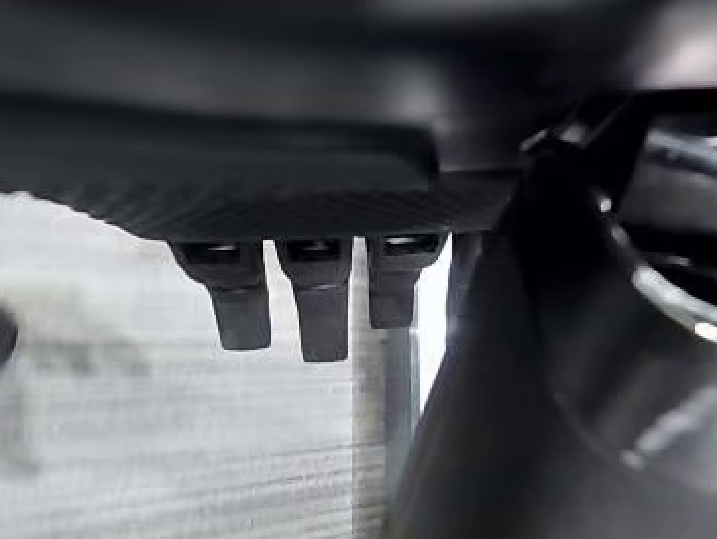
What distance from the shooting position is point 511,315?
0.200 feet

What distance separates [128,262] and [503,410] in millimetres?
572

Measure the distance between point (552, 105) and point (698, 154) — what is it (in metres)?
0.014

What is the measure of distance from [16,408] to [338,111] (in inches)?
23.34

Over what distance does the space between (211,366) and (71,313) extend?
0.440ft

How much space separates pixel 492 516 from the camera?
0.062 metres

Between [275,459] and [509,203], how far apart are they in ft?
1.953

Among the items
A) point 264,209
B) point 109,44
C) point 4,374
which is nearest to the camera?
point 109,44

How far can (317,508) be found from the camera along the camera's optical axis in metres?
0.629

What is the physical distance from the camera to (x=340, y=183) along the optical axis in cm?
7.5

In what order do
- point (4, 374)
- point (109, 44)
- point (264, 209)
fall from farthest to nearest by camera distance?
point (4, 374), point (264, 209), point (109, 44)

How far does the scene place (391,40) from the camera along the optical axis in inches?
1.94

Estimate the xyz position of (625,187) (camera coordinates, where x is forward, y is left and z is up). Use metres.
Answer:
(0.056, -0.026, 0.008)

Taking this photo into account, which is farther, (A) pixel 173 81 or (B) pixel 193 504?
(B) pixel 193 504

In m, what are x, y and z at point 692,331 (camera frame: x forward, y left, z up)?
(0.047, -0.027, -0.005)

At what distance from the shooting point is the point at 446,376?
73 mm

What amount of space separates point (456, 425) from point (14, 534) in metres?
0.604

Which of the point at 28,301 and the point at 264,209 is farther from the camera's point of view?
the point at 28,301

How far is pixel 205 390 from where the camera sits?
1.968ft

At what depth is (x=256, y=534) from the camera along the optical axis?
60.8 centimetres

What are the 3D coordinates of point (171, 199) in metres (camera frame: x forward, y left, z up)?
(0.084, 0.026, 0.009)

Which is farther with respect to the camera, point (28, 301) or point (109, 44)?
point (28, 301)

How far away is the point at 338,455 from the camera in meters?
0.640
